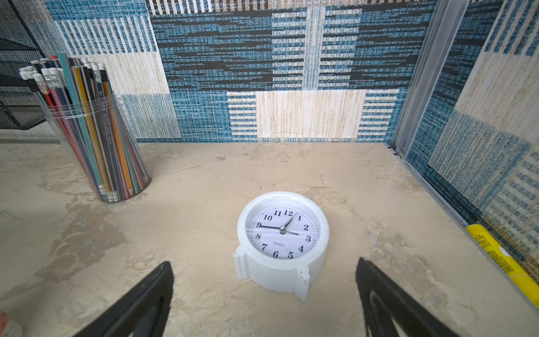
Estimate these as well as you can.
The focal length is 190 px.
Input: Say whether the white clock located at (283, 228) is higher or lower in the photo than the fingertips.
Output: higher
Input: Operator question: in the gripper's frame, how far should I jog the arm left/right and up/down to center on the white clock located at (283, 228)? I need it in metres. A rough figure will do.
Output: 0.02 right, 0.08 down
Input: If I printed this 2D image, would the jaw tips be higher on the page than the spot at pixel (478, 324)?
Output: yes
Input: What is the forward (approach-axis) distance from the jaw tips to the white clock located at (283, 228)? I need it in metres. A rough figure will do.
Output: 0.11
